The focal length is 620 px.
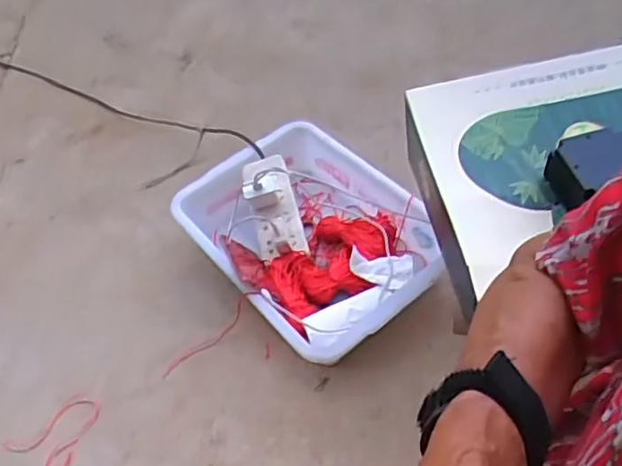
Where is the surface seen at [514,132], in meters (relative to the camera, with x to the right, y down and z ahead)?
(0.237, -0.117, 0.723)

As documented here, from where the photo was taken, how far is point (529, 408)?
291 millimetres

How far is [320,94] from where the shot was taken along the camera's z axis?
1321mm

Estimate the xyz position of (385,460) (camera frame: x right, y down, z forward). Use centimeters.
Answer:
(10.0, 30.3, 82.7)

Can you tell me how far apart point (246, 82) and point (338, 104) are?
0.234 m

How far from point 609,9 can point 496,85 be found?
2.516ft

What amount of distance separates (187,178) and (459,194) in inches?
27.70

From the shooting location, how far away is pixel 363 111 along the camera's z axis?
1.261 meters

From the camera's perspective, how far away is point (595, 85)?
0.740 metres

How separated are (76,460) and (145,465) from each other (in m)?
0.116

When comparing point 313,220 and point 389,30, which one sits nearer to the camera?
point 313,220

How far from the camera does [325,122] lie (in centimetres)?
121.3

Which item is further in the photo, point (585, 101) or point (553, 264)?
point (585, 101)

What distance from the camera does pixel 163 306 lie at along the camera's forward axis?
1030 mm

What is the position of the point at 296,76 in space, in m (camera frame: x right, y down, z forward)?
(-0.032, -0.340, 1.342)

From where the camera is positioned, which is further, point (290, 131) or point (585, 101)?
point (290, 131)

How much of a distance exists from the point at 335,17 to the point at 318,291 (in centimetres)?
61.2

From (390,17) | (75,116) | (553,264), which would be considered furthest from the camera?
(75,116)

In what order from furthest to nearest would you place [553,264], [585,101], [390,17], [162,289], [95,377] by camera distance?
[390,17], [162,289], [95,377], [585,101], [553,264]

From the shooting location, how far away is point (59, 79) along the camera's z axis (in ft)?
5.267

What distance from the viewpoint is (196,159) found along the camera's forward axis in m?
1.238

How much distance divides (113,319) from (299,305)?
1.095ft

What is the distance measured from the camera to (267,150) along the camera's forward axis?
109.0 centimetres
